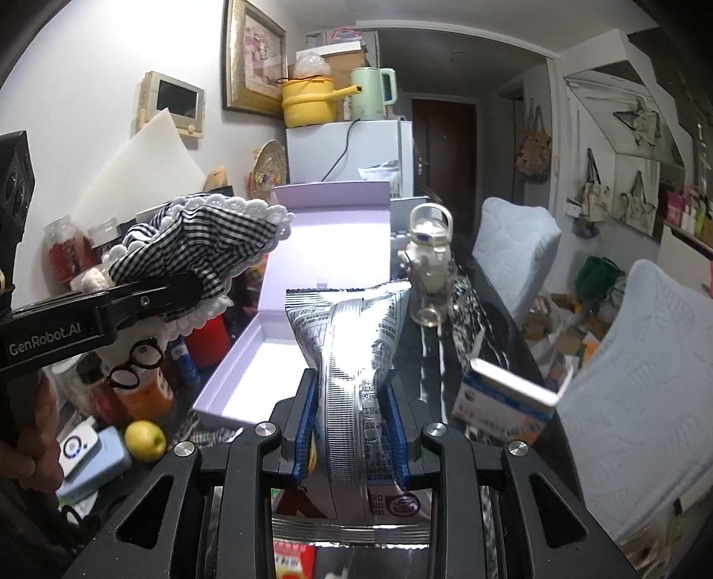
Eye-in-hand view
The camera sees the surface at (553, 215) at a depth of 145 cm.
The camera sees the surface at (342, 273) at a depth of 46 cm.
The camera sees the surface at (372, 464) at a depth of 9 cm.
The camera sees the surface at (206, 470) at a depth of 6 cm.
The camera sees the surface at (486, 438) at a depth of 28 cm.
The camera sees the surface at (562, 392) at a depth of 21 cm.
